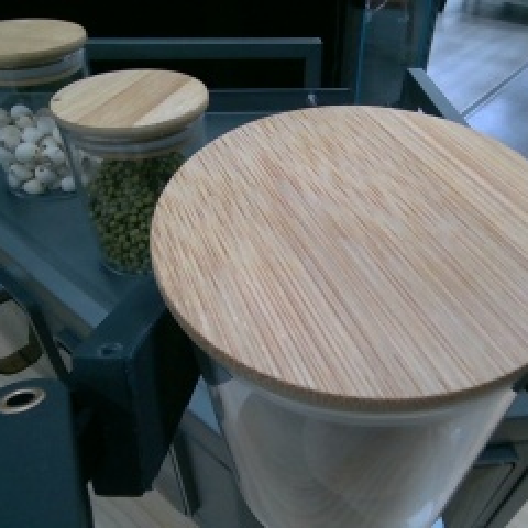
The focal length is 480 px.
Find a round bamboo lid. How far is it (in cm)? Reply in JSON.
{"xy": [126, 104], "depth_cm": 21.3}
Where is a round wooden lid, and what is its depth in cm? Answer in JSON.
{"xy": [370, 258], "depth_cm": 6.9}
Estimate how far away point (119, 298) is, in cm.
24.0
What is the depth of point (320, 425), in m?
0.060
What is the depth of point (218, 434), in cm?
16.5
